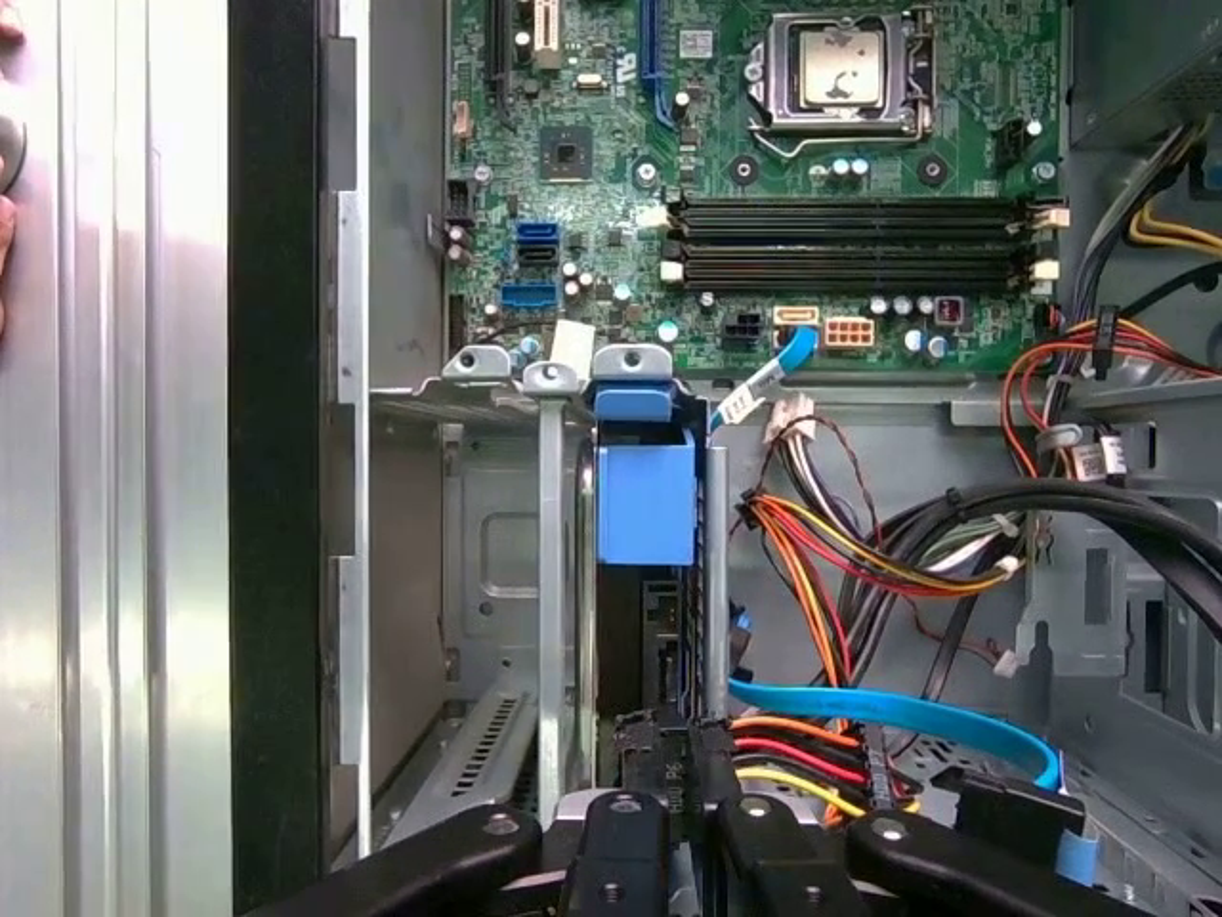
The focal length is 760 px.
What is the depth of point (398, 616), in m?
0.255
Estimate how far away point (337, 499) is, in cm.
15.9
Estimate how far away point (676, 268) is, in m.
0.287
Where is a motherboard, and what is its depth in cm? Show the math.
Pixel: (694, 176)
Edge pixels: (447, 188), (1058, 188)
Size in pixels = 1058 - 447 = 611 px
Real size ≈ 24.6 cm
Distance = focal length · real size / size in pixels = 760 · 24.6 / 611 = 30.6 cm
